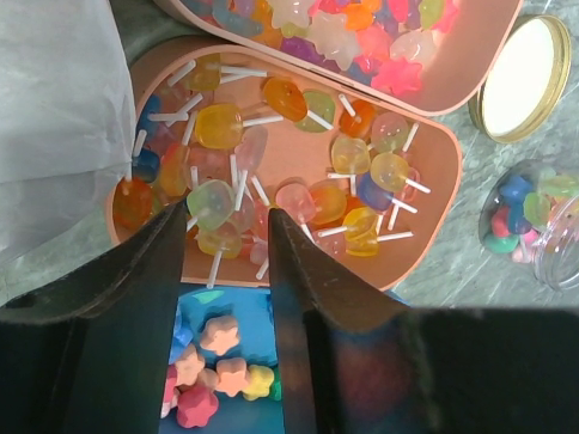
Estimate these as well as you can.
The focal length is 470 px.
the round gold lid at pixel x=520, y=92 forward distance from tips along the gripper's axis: 16.4 centimetres
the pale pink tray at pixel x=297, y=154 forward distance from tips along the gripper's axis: 7.9 centimetres
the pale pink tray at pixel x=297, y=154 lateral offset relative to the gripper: 3.3 centimetres right
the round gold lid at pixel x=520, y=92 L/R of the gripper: Right
